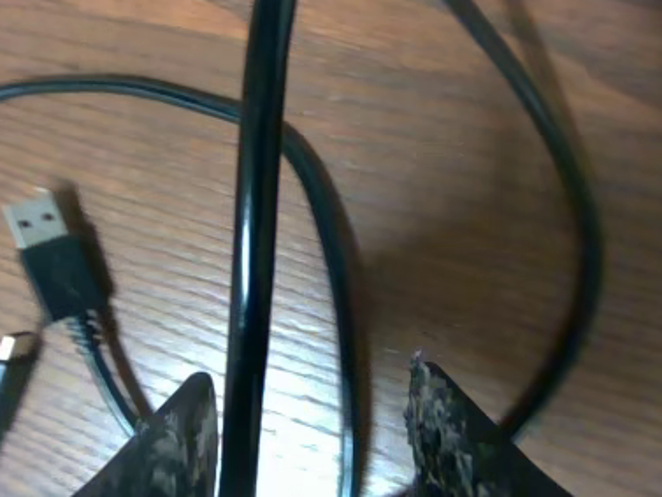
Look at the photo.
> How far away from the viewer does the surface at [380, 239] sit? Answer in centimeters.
13.7
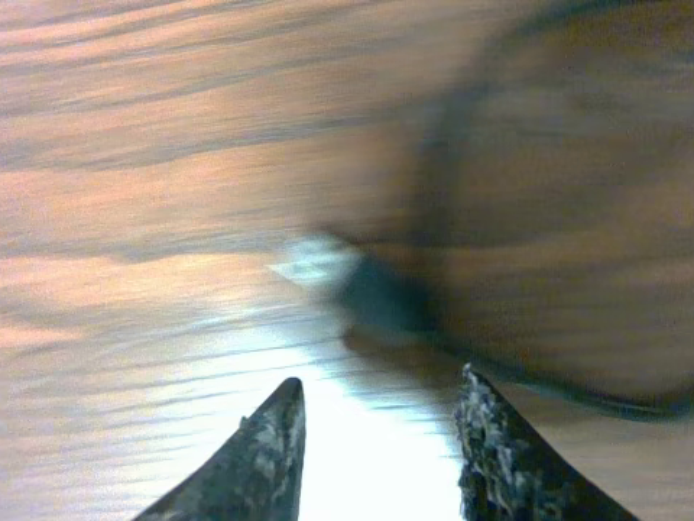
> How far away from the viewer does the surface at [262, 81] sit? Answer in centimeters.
12.2
